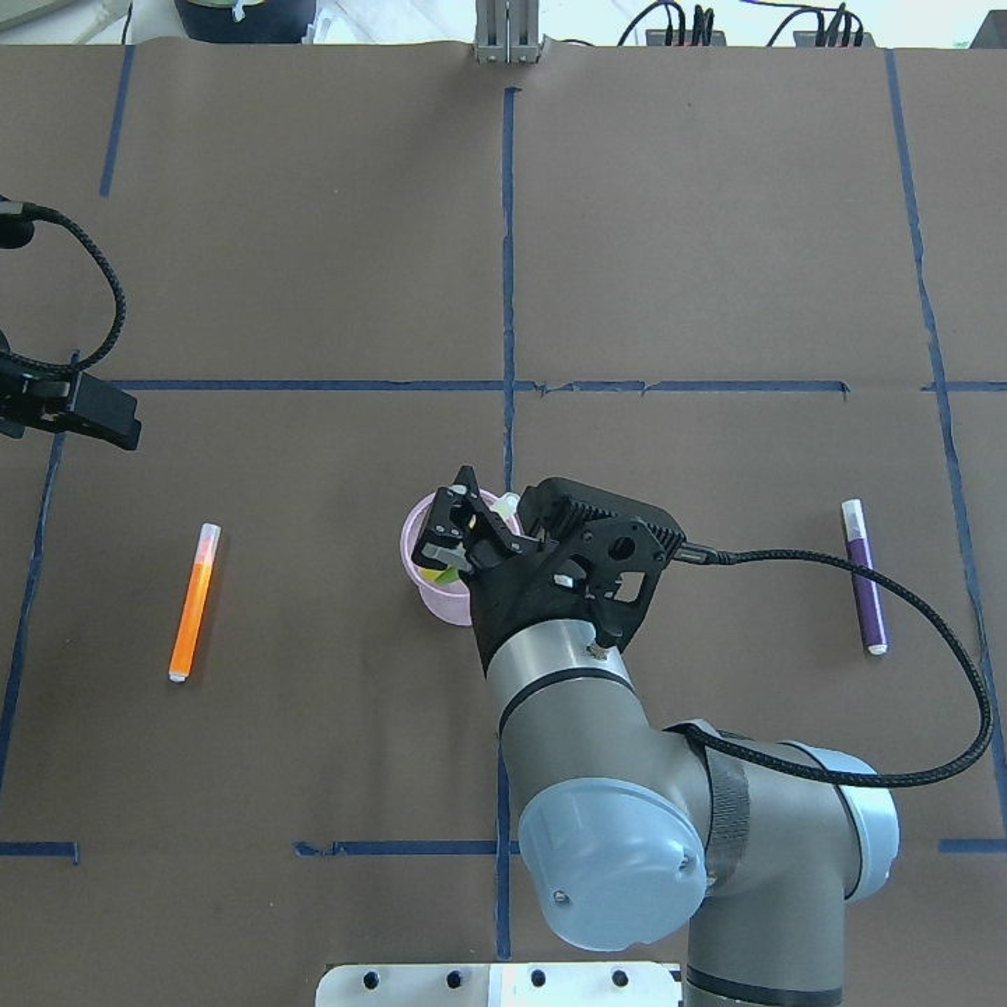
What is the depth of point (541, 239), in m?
0.953
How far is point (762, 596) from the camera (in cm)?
82.8
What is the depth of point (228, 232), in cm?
95.1
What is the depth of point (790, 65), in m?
1.033
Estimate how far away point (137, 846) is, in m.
0.754
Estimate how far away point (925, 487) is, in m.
0.863
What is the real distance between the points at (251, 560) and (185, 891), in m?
0.263
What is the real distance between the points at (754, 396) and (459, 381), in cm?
27.0
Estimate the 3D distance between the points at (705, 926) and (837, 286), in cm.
65.6
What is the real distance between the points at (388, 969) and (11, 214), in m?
0.562
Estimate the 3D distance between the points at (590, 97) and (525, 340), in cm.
30.2
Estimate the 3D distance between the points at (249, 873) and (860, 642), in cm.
52.3
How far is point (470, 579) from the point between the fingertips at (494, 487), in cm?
12.3
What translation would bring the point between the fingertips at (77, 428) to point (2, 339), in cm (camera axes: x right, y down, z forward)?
1.4, -4.2, -12.6
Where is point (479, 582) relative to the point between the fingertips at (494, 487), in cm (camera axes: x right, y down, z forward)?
-0.5, 5.7, -12.0
